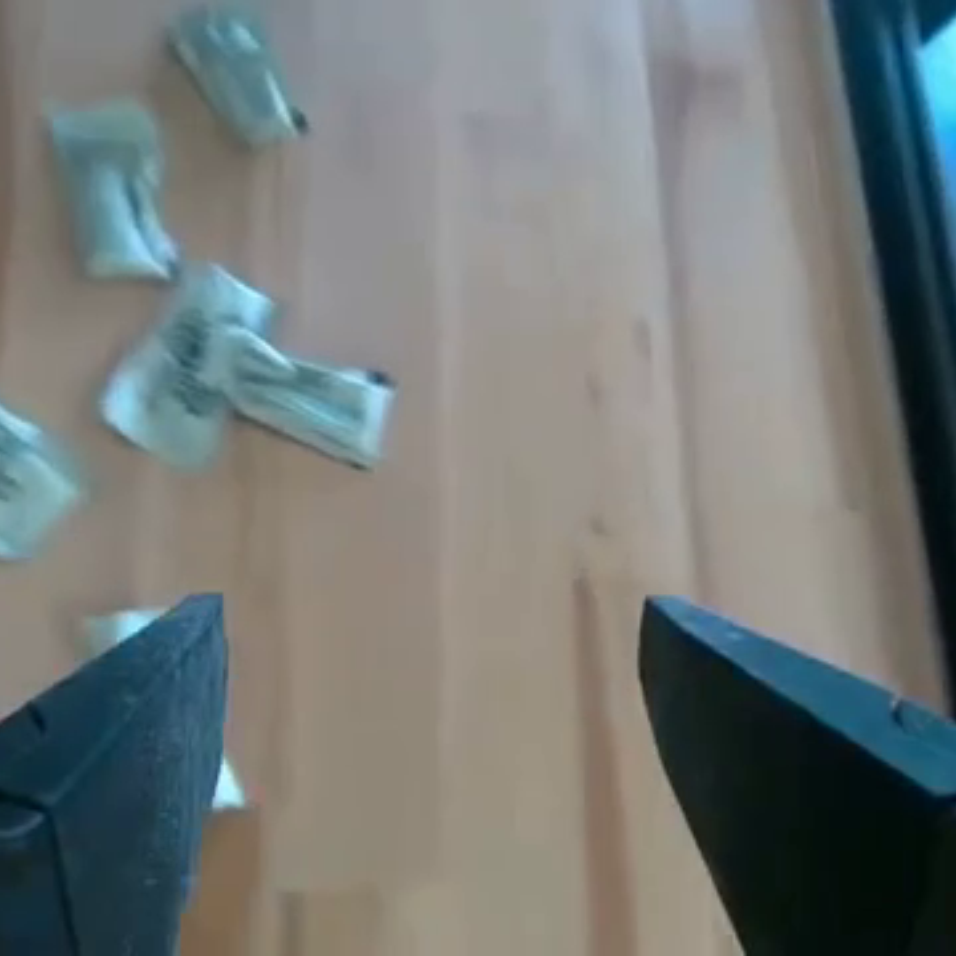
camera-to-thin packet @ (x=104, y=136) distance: 10.7 in
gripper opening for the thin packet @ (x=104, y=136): 1.1 in
